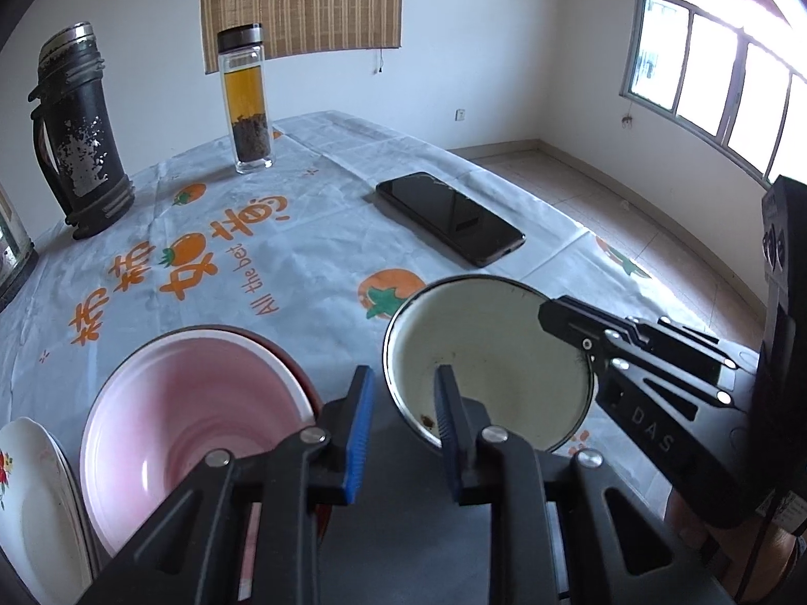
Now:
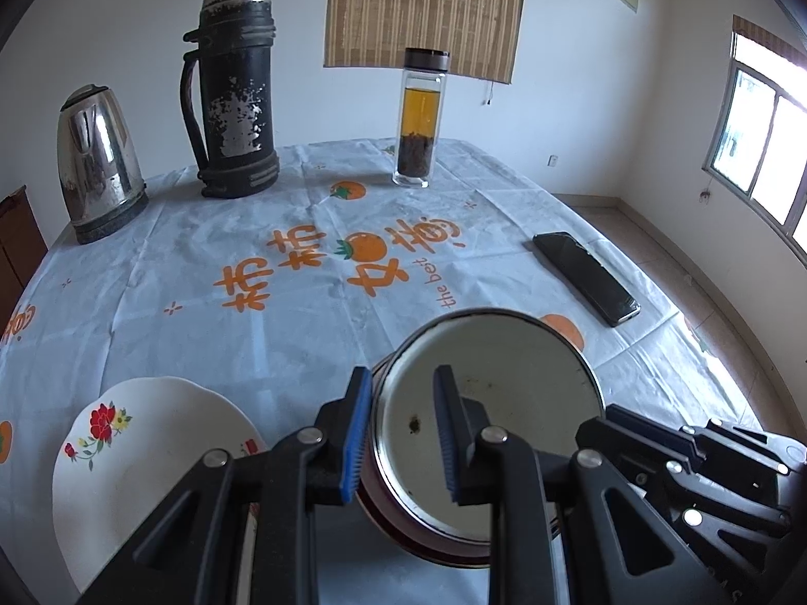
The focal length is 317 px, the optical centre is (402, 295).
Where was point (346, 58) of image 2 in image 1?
hidden
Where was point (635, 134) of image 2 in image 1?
[544, 74]
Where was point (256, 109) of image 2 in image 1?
[94, 143]
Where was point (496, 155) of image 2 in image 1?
[398, 121]
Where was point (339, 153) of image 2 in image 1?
[195, 157]
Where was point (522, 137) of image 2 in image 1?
[422, 98]
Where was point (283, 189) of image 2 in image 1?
[136, 211]
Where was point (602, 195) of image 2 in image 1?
[519, 140]
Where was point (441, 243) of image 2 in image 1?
[262, 222]
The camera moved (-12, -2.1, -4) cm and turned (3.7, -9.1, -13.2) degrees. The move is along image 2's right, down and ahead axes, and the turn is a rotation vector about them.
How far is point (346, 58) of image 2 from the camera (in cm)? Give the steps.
Match in image 1: hidden, so can't triangulate
Depth ≈ 130.8 cm
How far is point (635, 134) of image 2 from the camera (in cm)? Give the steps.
Match in image 1: (544, 74)
Lens distortion: too large to triangulate
Depth ≈ 214.7 cm
